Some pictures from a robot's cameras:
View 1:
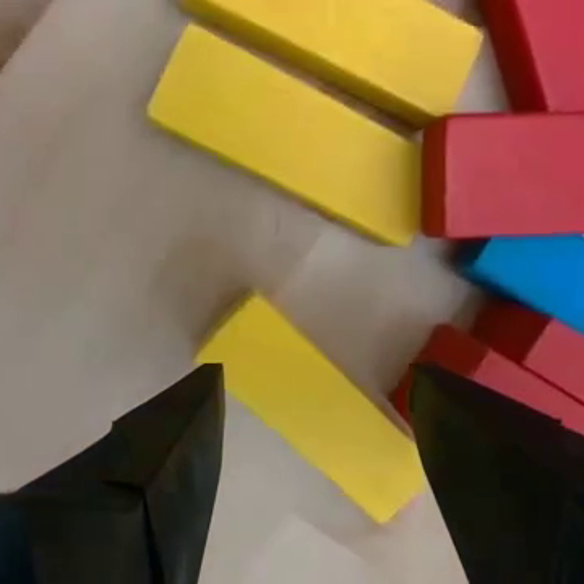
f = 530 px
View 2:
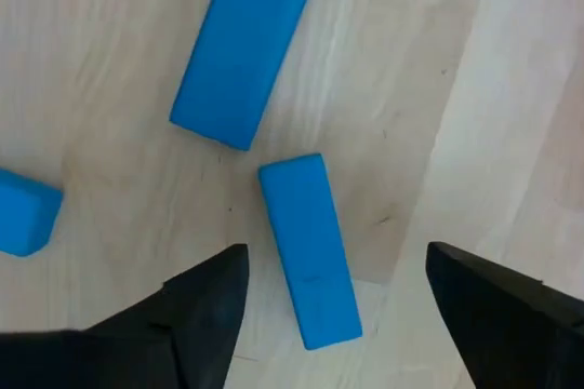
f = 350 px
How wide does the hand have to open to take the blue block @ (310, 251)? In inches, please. around 0.9 in
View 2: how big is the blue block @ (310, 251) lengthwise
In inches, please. around 2.9 in
